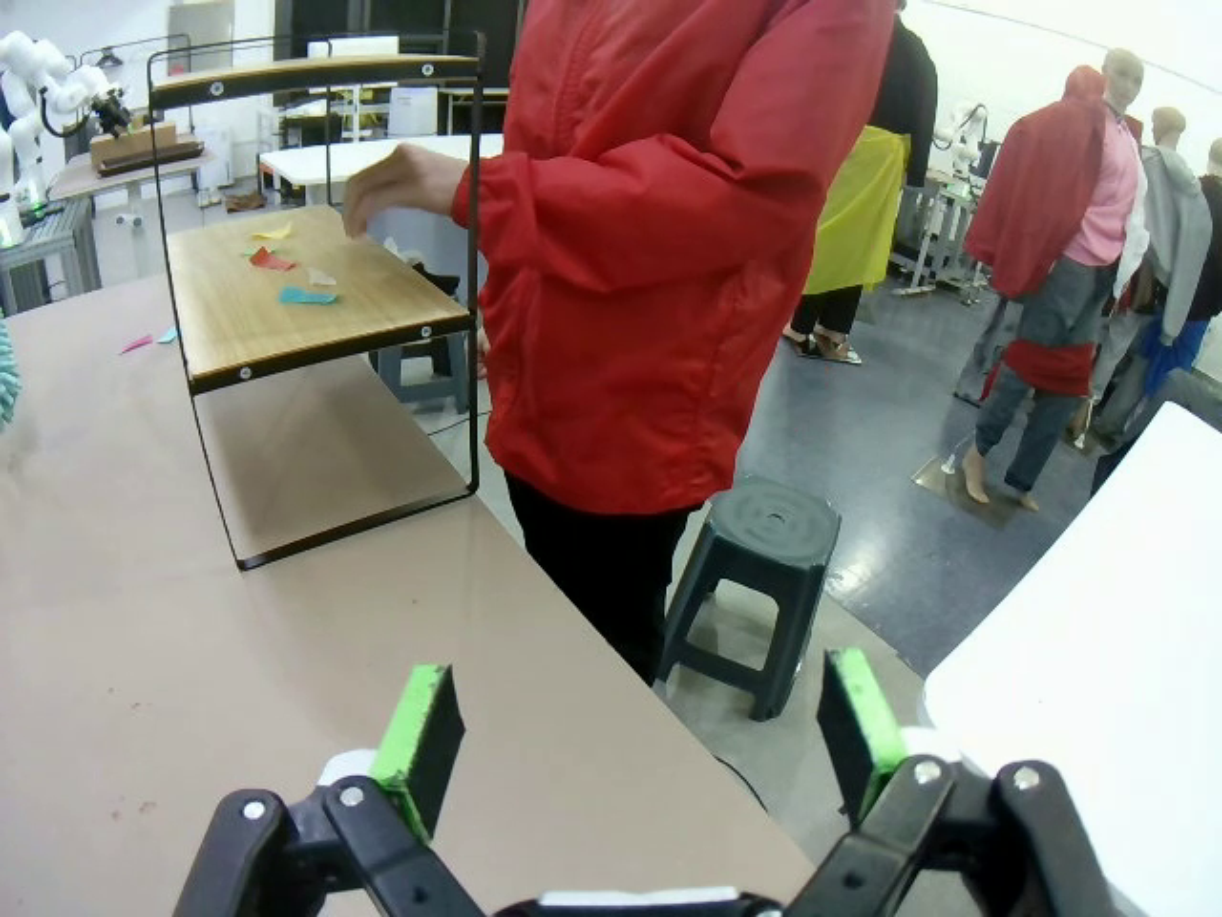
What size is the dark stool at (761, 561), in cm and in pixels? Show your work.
Physical size: about 42.0 cm
Edges: (719, 680), (788, 489)
Apparent size = sqrt((788 - 719)^2 + (680 - 489)^2) = 203 px
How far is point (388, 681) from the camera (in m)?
0.407
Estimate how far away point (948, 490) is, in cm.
225.0
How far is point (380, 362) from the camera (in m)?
2.185
